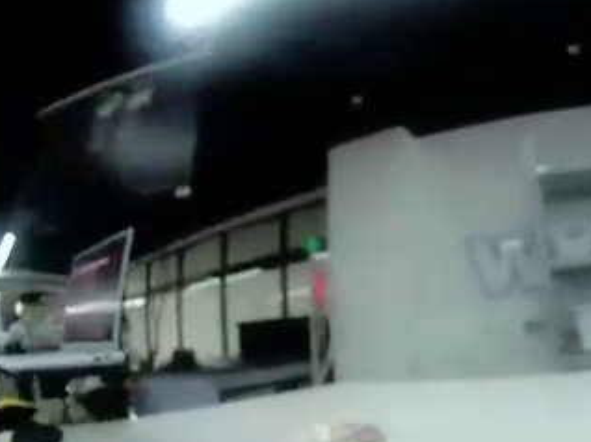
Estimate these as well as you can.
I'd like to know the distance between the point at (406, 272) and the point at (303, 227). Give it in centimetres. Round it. 162 centimetres.
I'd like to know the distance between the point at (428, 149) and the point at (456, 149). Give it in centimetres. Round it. 24 centimetres.
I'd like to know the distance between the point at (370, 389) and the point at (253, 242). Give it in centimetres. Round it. 361 centimetres.
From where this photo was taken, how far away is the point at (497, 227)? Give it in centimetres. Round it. 260 centimetres.
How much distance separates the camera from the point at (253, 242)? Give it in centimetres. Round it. 460 centimetres.
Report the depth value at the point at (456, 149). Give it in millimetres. 2968 millimetres.
